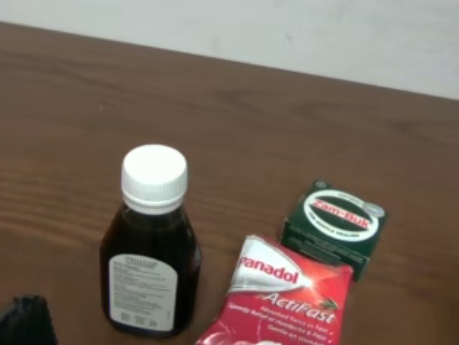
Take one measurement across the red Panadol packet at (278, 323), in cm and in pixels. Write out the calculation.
Physical size ≈ 6.1 cm
Opposite edges: (224, 308), (338, 340)
Apparent size = √((338 − 224)² + (340 − 308)²) = 118 px
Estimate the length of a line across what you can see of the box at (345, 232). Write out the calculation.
Physical size ≈ 6.2 cm
Opposite edges: (294, 208), (374, 246)
Apparent size = √((374 − 294)² + (246 − 208)²) = 89 px
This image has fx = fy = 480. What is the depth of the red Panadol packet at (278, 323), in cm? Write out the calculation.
Depth = focal length × physical size ÷ apparent size = 480 × 6.1 ÷ 118 = 24.8 cm
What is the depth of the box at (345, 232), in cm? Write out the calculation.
Depth = focal length × physical size ÷ apparent size = 480 × 6.2 ÷ 89 = 33.4 cm
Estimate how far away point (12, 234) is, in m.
0.313
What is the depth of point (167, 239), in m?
0.231
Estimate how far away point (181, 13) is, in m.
0.582
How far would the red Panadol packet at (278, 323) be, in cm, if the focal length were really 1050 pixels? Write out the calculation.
Depth = focal length × physical size ÷ apparent size = 1050 × 6.1 ÷ 118 = 54.3 cm
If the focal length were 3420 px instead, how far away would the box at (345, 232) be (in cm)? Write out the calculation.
Depth = focal length × physical size ÷ apparent size = 3420 × 6.2 ÷ 89 = 238.2 cm
